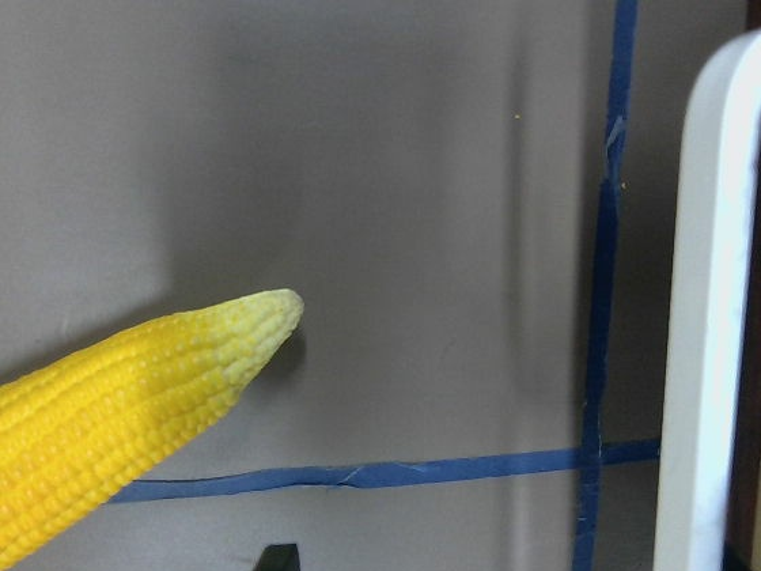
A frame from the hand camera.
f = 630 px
If this photo were printed as a transparency, would the corn at (91,420) appear on the left or right when viewed face-down?
A: left
B: right
B
Should a centred tool travel towards or away from the left side of the frame to grab the corn at (91,420)?
A: away from
B: towards
B
